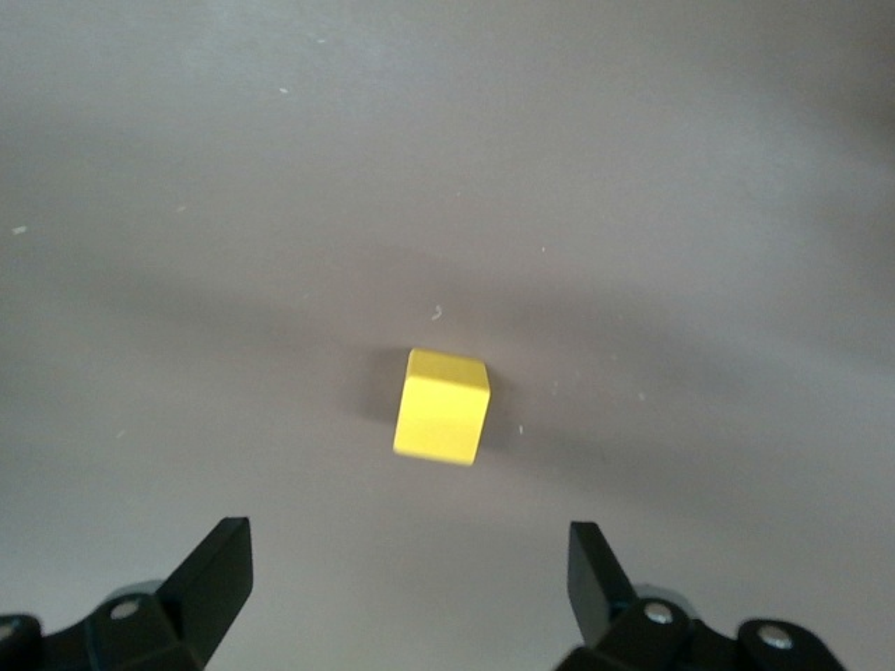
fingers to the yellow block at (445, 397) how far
5.8 in
